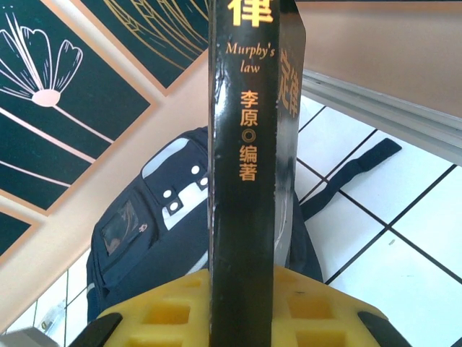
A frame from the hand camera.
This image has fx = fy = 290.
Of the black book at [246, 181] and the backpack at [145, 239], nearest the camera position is the black book.
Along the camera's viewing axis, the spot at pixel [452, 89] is 320 mm out.
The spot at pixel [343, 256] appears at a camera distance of 303 mm.
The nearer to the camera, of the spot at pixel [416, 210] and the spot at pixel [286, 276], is the spot at pixel [286, 276].
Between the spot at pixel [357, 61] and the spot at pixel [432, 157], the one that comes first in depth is the spot at pixel [432, 157].
